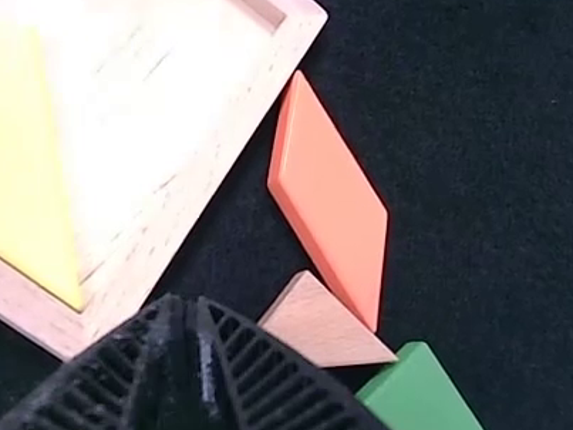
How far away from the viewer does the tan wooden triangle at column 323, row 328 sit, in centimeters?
16 centimeters or so.
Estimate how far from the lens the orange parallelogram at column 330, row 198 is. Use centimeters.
It's roughly 18 centimeters from the lens.
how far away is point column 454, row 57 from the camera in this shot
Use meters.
The camera is 0.22 meters from point column 454, row 57.
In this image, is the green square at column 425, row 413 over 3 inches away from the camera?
yep
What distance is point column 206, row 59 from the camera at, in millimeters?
Looks like 180 millimeters.
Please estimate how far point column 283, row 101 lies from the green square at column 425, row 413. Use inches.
Best guess: 4 inches.
